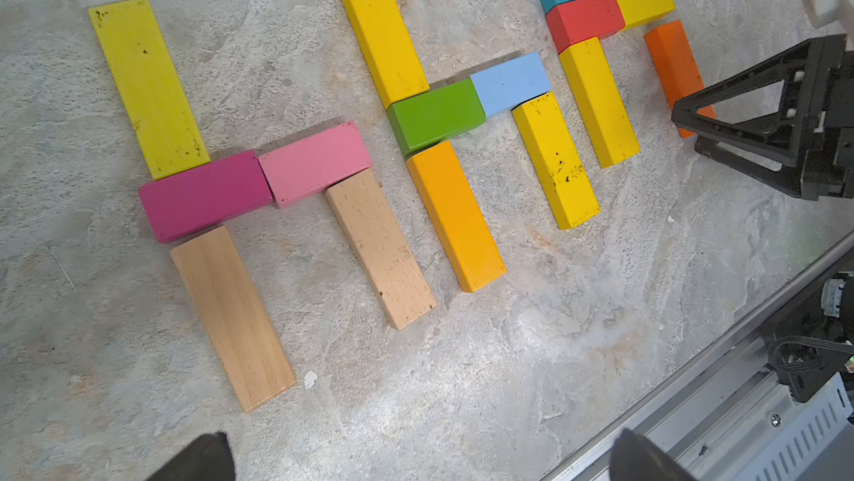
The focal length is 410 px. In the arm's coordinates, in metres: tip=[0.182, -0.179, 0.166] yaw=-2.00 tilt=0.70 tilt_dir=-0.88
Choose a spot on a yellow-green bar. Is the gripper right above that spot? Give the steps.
Yellow-green bar: pixel (147, 85)
Going straight down, the gripper lands at: (332, 349)
Error right in the picture ≈ -0.102 m
Error up in the picture ≈ 0.134 m
Picture right, in the arm's axes = (cos(yaw), sin(yaw)) = (cos(-2.00), sin(-2.00)) = (-0.416, -0.909)
Picture up, in the arm's axes = (-sin(yaw), cos(yaw)) = (0.909, -0.416)
Move = error right × picture right + error up × picture up = -0.102 × (-0.416, -0.909) + 0.134 × (0.909, -0.416) = (0.164, 0.037) m
Goal = tip + move = (0.182, -0.179) + (0.164, 0.037) = (0.346, -0.142) m
Distance to move = √(0.164² + 0.037²) = 0.168 m
Lined up (within 0.02 m)? 0.168 ≥ 0.02, so no
